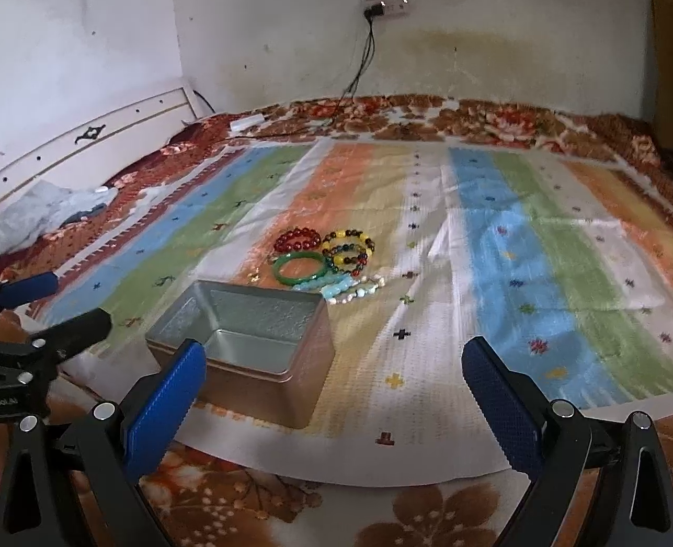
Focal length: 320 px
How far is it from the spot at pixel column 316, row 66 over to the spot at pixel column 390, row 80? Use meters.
0.30m
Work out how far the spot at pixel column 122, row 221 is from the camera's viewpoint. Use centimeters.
63cm
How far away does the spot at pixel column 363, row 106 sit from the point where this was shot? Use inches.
43in
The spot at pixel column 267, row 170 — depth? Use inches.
30in
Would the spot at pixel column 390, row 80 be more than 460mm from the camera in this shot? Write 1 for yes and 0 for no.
1
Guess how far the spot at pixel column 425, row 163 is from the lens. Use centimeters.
70cm
